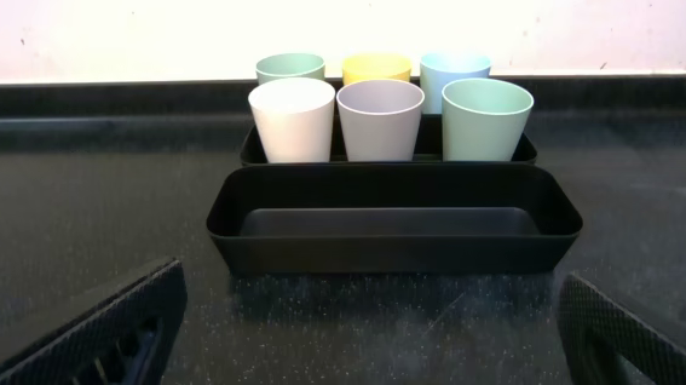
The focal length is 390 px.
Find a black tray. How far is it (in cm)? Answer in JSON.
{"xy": [395, 222], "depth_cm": 33.6}
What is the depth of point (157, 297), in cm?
9.2
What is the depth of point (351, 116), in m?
0.331
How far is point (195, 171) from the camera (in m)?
0.415
